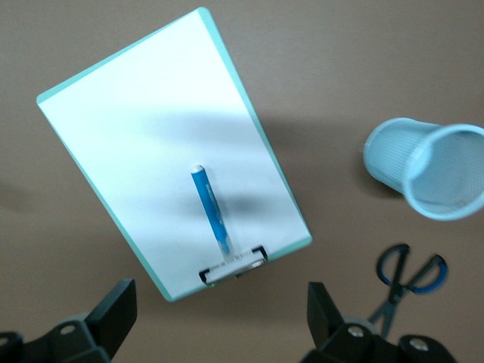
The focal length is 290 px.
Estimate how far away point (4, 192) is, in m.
0.365
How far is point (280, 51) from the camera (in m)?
0.323
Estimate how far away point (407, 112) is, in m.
0.342
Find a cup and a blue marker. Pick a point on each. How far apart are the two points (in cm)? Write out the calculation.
Cup: at (431, 162), depth ~ 34.7 cm
Blue marker: at (199, 174), depth ~ 34.5 cm
Difference in the image plane ~ 27.7 cm
Depth difference = 34.7 - 34.5 = 0.2 cm
Distance = sqrt(difference in the image plane**2 + depth difference**2) = sqrt(27.7**2 + 0.2**2) = 27.7 cm
